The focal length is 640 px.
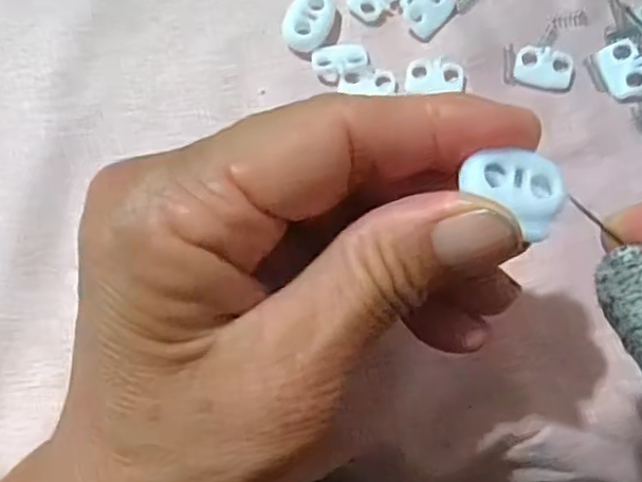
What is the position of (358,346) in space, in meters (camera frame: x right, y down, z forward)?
(0.007, 0.021, 0.126)

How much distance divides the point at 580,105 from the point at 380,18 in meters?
0.072

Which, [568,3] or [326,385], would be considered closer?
[326,385]

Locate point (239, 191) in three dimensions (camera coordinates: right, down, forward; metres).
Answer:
(-0.015, -0.009, 0.121)

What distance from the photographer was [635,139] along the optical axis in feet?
0.683

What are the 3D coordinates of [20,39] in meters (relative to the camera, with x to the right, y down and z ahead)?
(-0.101, -0.067, 0.217)

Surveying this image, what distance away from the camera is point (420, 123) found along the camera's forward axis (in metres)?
0.129

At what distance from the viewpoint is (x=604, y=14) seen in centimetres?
22.0

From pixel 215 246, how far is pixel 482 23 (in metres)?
0.143

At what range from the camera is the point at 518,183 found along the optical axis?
0.134 metres

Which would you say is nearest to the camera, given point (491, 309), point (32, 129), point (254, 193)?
point (254, 193)

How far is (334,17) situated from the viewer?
21.9 cm

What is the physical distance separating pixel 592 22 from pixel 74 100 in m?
0.174

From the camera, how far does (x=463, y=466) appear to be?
183mm

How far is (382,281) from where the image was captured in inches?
5.04

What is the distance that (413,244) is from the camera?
129 mm

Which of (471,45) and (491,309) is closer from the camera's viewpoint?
(491,309)

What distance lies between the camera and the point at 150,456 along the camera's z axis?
0.395 feet

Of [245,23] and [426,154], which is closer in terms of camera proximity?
[426,154]

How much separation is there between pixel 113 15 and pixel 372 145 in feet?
0.445

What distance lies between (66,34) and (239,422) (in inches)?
6.28

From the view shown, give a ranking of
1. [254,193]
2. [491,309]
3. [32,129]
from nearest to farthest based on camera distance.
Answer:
[254,193], [491,309], [32,129]
